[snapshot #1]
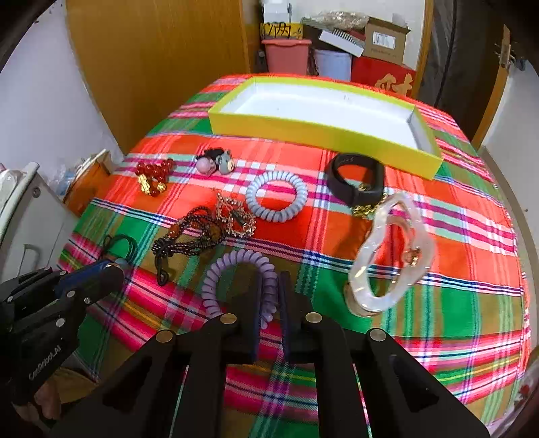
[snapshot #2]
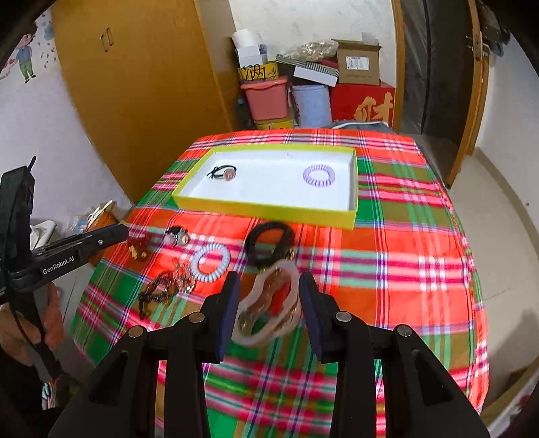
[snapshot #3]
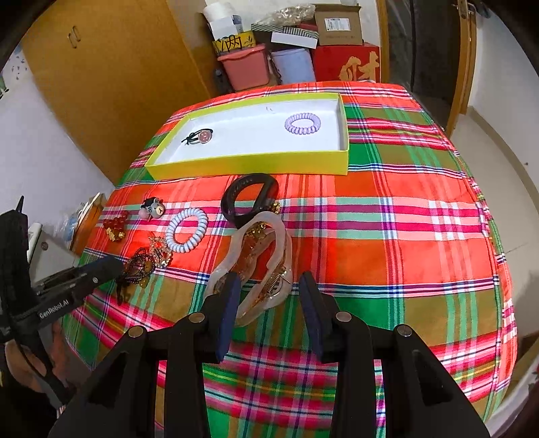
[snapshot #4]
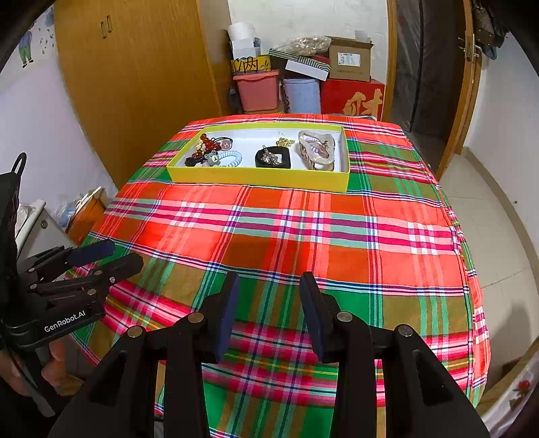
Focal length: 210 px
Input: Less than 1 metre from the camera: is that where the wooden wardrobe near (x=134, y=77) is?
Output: yes
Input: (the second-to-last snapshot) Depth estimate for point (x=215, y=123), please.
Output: 0.338 metres
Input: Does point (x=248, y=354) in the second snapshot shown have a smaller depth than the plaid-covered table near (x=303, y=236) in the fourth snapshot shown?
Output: yes
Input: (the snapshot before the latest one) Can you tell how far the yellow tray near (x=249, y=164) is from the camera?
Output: 0.228 metres
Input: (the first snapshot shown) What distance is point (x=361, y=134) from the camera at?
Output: 0.181 metres
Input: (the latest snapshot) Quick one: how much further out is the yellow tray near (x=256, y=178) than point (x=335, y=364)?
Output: 0.143 metres
